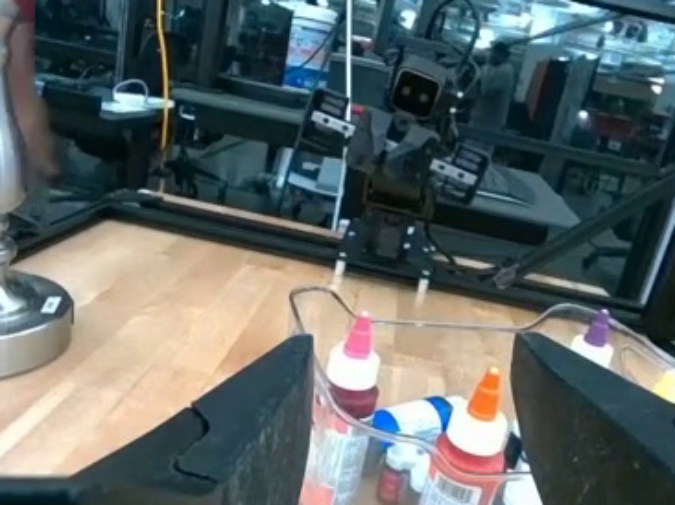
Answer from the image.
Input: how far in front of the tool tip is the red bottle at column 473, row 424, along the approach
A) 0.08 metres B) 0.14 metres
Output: B)
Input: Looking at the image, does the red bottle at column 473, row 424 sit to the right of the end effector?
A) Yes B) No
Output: A)
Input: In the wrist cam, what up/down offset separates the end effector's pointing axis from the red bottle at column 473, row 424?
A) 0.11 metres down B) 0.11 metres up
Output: A)
